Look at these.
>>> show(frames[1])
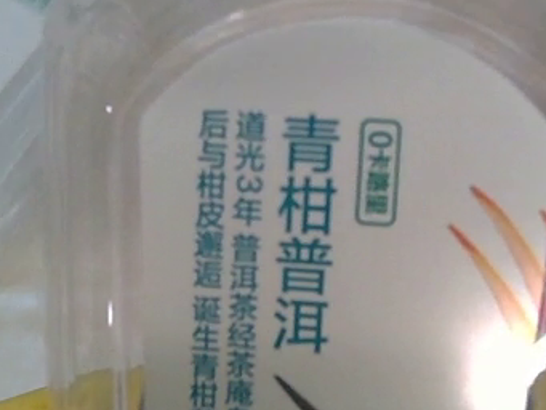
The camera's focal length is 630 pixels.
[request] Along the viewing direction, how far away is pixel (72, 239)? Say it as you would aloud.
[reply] Twenty-two centimetres
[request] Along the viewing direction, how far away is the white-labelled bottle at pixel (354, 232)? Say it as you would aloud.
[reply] Six centimetres
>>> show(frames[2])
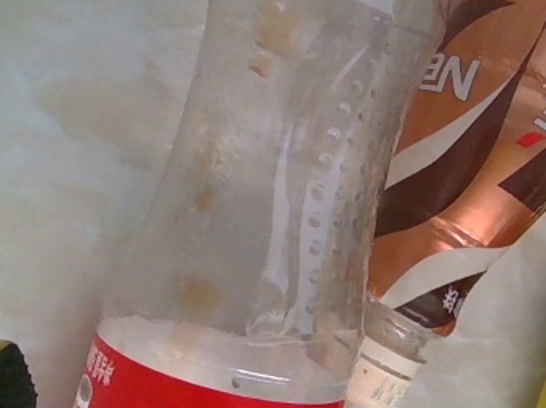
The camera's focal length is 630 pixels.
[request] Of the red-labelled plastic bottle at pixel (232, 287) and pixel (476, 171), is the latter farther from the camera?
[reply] Yep
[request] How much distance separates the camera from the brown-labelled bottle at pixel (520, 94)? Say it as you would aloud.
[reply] Seventeen centimetres
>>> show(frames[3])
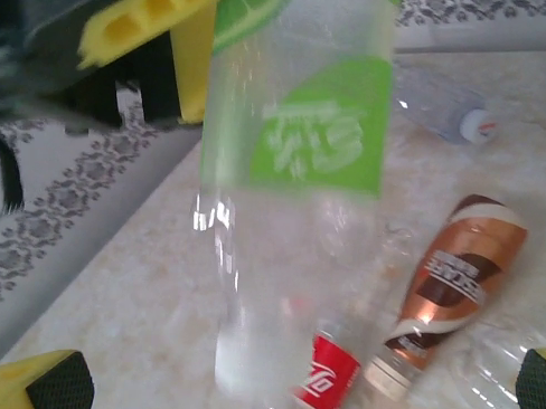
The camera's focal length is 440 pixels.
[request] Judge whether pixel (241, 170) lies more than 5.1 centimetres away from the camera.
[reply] Yep
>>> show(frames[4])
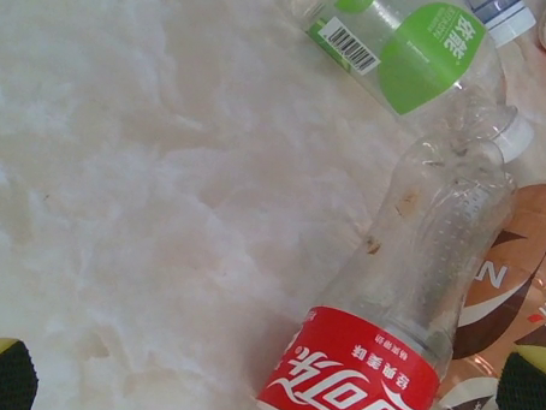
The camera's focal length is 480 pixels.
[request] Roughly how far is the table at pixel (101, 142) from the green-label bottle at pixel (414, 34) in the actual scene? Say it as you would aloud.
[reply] Sixteen centimetres
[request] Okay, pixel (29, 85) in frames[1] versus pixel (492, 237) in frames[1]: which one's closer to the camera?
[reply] Pixel (492, 237) in frames[1]
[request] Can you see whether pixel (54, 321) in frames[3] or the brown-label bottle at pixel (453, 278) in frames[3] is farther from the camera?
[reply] Pixel (54, 321) in frames[3]
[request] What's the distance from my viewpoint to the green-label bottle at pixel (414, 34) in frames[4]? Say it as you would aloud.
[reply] Twenty-three centimetres
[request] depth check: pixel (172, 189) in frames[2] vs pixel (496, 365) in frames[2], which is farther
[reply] Pixel (496, 365) in frames[2]
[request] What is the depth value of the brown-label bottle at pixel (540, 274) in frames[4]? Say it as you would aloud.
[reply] Twenty-three centimetres
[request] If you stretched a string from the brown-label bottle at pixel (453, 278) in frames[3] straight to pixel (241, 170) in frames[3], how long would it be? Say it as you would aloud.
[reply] Twenty-three centimetres
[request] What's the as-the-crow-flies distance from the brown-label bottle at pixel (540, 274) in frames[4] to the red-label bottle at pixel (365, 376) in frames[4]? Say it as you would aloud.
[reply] Twelve centimetres
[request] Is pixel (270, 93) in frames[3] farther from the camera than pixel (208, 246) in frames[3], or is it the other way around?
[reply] Pixel (208, 246) in frames[3]
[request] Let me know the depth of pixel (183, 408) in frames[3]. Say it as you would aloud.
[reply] Forty-two centimetres
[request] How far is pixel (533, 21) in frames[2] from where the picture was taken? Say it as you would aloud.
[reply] Seventeen centimetres
